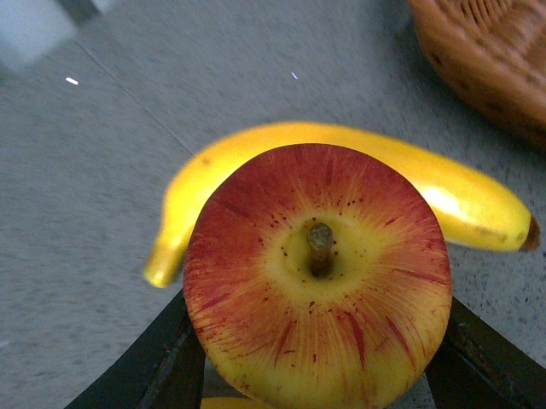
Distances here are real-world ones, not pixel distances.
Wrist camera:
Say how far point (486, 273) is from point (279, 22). 0.224 m.
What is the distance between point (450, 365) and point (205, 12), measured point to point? 0.303 m.
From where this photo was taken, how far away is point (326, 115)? 0.220 m.
